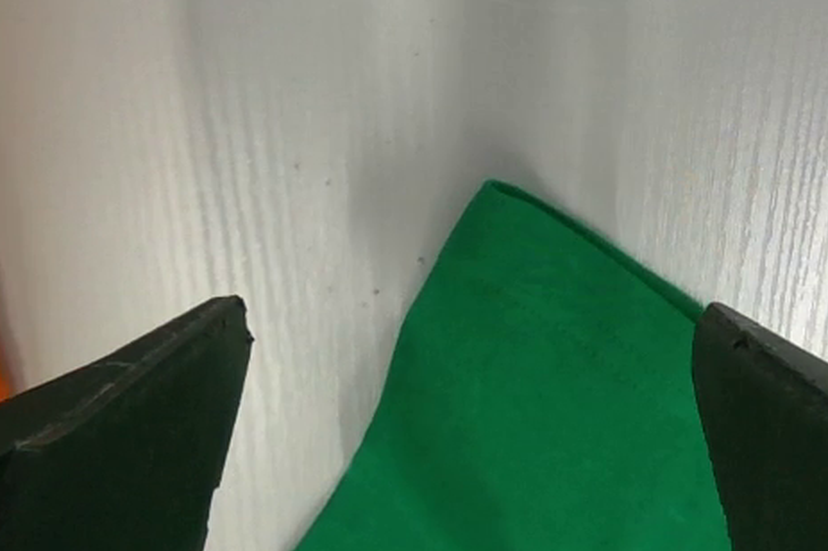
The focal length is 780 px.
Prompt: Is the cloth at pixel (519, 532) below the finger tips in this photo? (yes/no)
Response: Yes.

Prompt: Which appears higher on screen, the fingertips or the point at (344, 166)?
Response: The point at (344, 166).

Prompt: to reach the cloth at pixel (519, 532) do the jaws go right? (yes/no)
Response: Yes.

